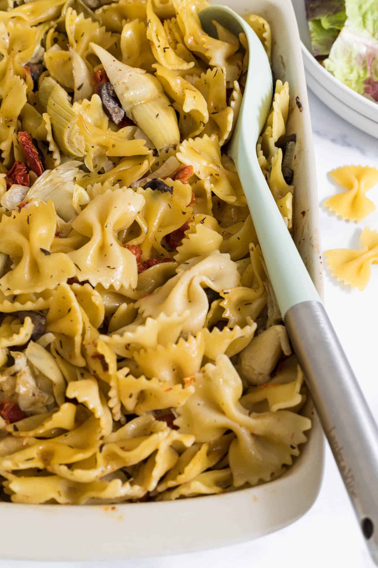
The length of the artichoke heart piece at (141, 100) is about six centimetres.
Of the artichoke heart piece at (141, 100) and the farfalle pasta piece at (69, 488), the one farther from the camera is the artichoke heart piece.
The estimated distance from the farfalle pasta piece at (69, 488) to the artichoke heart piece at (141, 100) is seventeen centimetres.
